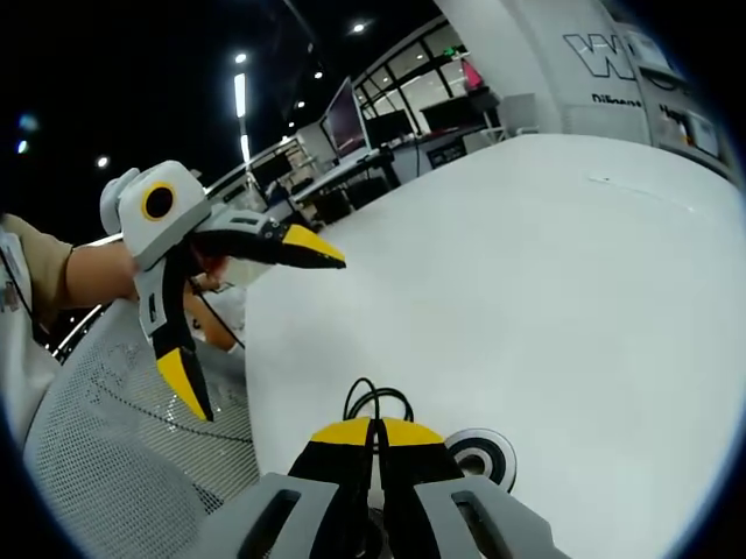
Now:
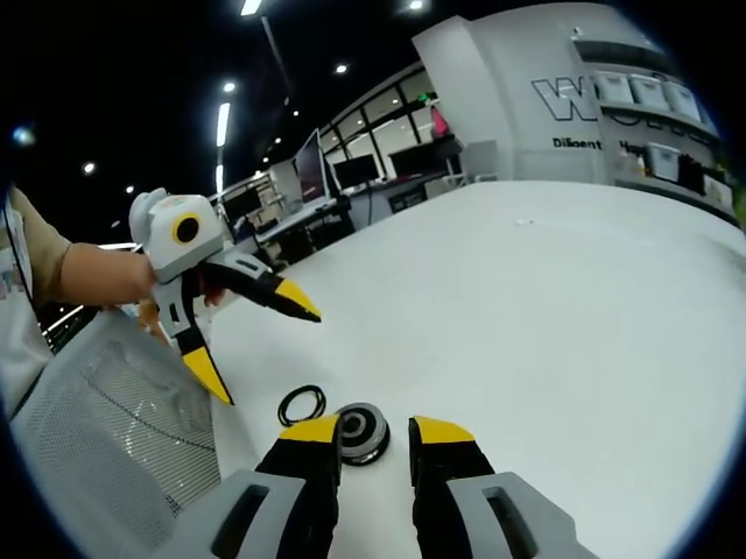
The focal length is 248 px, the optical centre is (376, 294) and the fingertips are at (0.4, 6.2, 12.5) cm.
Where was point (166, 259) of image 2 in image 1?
[142, 242]
